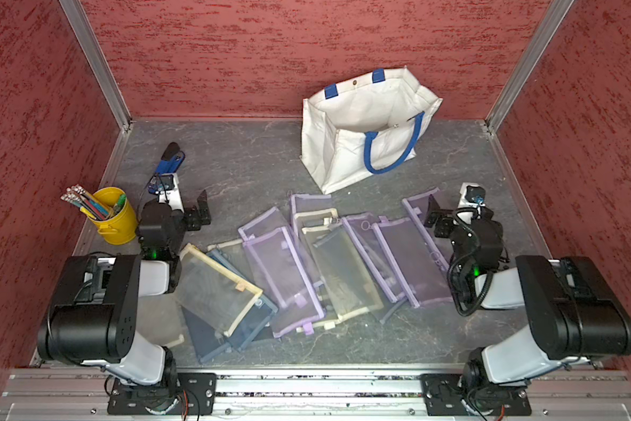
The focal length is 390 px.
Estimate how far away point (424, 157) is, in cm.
114.9
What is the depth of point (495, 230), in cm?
72.6
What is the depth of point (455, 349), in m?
0.815
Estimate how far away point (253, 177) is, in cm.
109.5
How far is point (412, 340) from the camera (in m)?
0.823
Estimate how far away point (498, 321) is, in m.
0.852
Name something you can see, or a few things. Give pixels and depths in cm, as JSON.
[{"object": "beige mesh pouch", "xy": [350, 289], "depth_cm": 85.0}, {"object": "white canvas tote bag", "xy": [374, 121], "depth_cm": 114.4}, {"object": "dark blue mesh pouch", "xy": [210, 344], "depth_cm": 80.6}, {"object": "small purple pouch", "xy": [416, 206], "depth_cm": 102.2}, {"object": "beige trim mesh pouch", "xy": [219, 297], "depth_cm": 88.4}]
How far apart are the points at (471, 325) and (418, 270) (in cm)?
15.4
